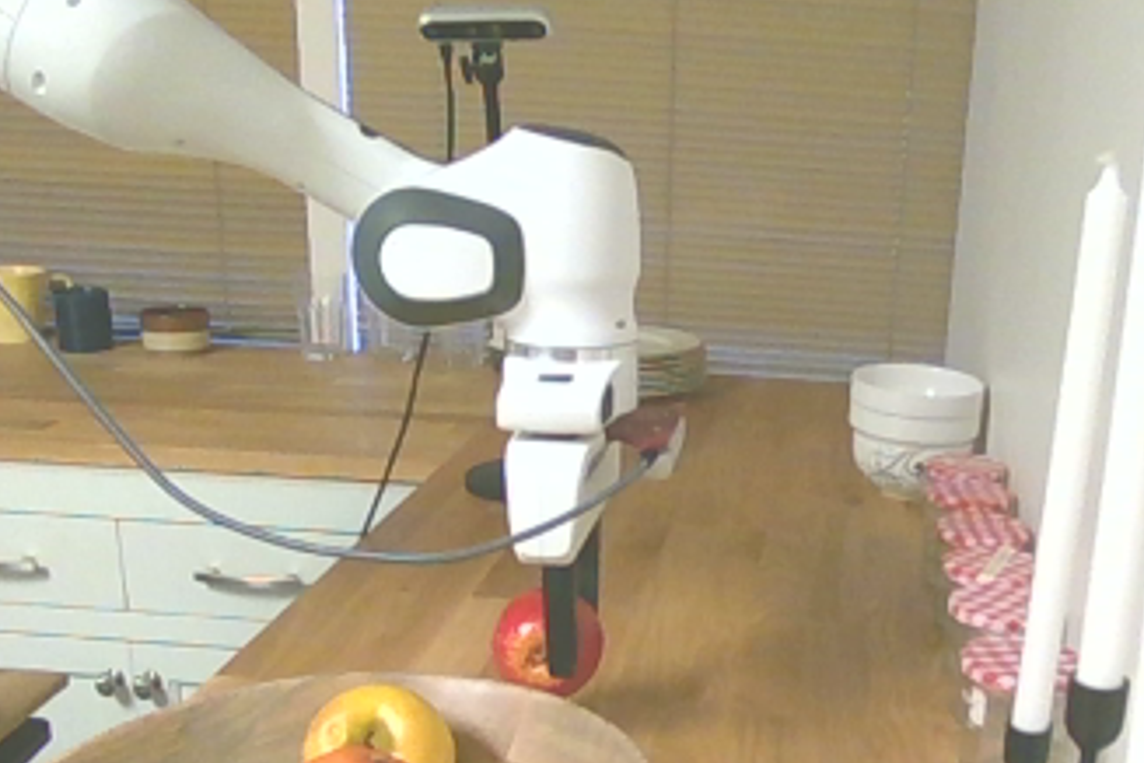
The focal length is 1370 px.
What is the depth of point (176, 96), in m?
0.83
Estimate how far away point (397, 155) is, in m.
0.94
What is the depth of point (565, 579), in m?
0.89
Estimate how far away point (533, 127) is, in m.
0.83
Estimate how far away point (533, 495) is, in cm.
82.1
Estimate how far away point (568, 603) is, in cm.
89.8
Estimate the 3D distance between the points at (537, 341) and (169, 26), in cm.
28.2
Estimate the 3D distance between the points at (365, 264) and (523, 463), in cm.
15.6
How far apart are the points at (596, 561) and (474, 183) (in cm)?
27.3
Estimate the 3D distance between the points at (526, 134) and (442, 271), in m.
0.10
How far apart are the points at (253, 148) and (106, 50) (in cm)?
12.6
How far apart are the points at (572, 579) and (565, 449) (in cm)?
10.5
